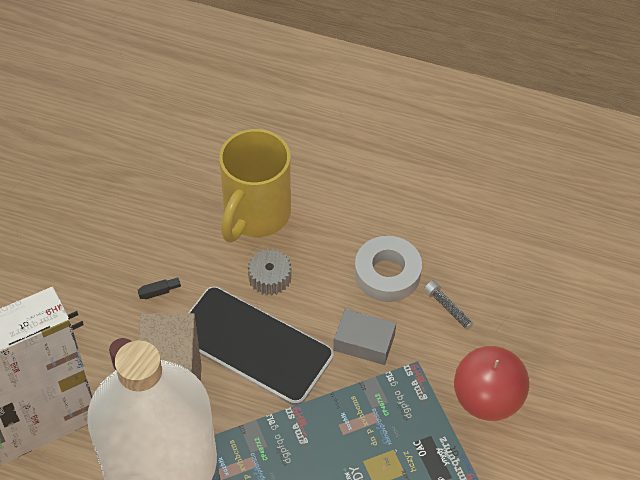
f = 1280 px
Input: Please estimate how far point (495, 400) lies from the bolt at (447, 303).
Output: 0.13 m
Input: Give me the range from the camera to the phone at (259, 346).
Output: 1.21 m
Input: Please compute the straight-line distance between the plug at (158, 288) and the phone at (259, 346).
Output: 0.12 m
Input: depth from camera for point (304, 94)
Output: 1.39 m
Input: From where this photo was taken, how far away is the bolt at (447, 303)?
Output: 1.23 m
